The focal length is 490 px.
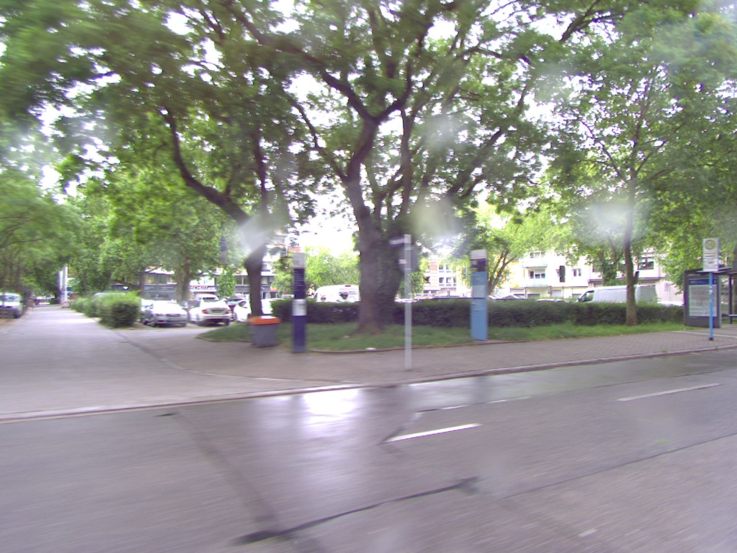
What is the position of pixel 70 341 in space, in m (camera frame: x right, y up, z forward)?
(-10.23, -2.12, 16.44)

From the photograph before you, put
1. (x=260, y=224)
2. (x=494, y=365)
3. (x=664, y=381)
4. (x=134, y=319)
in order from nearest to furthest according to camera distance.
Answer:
(x=664, y=381)
(x=494, y=365)
(x=260, y=224)
(x=134, y=319)

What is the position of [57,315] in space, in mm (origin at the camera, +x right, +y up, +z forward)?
(-22715, -2741, 35023)

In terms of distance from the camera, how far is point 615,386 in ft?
27.2

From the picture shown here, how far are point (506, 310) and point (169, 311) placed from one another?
17.1 meters

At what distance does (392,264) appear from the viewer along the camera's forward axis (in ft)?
60.4

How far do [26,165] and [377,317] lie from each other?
61.7 feet

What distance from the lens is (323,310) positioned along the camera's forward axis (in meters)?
21.8

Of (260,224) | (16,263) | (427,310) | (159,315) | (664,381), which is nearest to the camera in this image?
(664,381)

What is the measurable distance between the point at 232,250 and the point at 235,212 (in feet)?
89.3

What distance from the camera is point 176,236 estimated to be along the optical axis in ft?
150

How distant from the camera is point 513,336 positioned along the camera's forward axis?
15.8 meters

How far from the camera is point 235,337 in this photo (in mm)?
15951

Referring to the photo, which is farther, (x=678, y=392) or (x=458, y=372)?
(x=458, y=372)

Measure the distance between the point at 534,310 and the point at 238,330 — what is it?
470 inches

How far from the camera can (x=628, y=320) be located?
2262 centimetres

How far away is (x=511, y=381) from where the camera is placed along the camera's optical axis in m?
8.63

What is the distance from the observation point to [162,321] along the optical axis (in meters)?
26.8

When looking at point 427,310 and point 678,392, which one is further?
point 427,310

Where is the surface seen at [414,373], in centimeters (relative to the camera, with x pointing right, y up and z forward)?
(92, -189, 983)

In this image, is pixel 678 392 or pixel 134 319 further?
pixel 134 319

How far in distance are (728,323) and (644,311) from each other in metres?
3.96

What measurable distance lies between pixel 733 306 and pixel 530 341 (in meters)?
20.7
